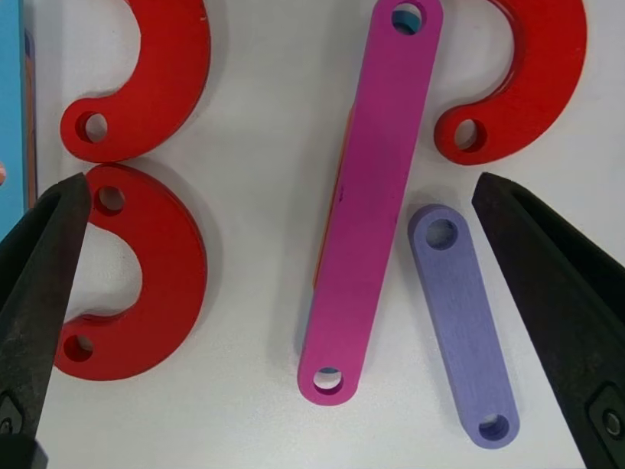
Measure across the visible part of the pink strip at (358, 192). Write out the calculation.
True span ~ 2.0 cm
Edges: (335, 187), (401, 202)
Span in the image = sqrt((401 - 335)**2 + (202 - 187)**2) = 68 px
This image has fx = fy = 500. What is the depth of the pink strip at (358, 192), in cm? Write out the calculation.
Depth = focal length * true span / span in the image = 500 * 2.0 / 68 = 14.7 cm
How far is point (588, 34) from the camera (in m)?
0.151
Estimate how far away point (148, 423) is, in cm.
17.4
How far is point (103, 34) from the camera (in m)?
0.151
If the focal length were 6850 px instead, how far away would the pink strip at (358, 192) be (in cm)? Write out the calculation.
Depth = focal length * true span / span in the image = 6850 * 2.0 / 68 = 201.5 cm
